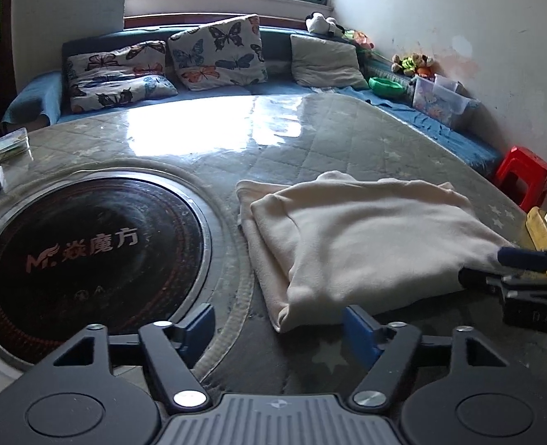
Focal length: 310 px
If I'm looking through this camera, how far away is the point at (152, 297) (centimetres)?
21.0
Give me the depth of the point at (335, 228). I need it in centimetres.
25.8
Where in the image do you see the round cooktop, and how far from the camera (in centimetres)?
(92, 263), 22.5 cm
the depth at the cream garment near (366, 242) (centimetres)?
24.9
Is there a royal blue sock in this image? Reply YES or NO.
NO
